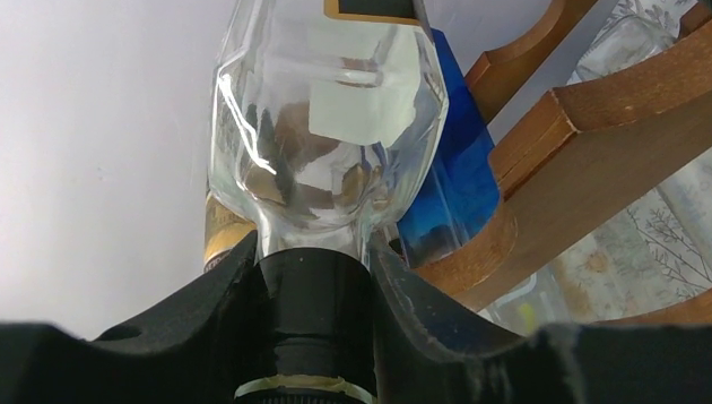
### I need to know which of the point at column 42, row 112 and the point at column 570, row 134 is farther from the camera.
point at column 42, row 112

### Which of the point at column 157, row 315 and the point at column 631, row 97 is the camera farther from?
point at column 631, row 97

### Q: distance between the point at column 500, row 182 and the point at column 631, row 97? (in inches) Leave out the unit.
1.4

